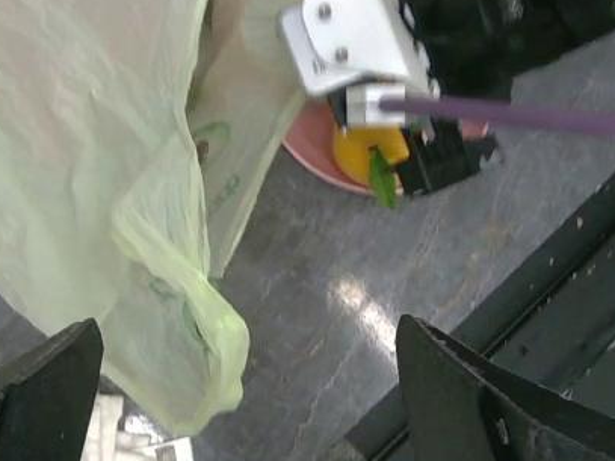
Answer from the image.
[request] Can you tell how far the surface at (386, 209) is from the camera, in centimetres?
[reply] 51.3 centimetres
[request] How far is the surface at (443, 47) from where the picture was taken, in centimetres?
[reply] 30.0 centimetres
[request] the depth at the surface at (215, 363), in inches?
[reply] 9.7 inches
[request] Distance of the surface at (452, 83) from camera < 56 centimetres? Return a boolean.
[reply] true
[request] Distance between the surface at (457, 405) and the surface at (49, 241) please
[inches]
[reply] 10.3 inches
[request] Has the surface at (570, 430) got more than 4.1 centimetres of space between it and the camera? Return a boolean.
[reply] true
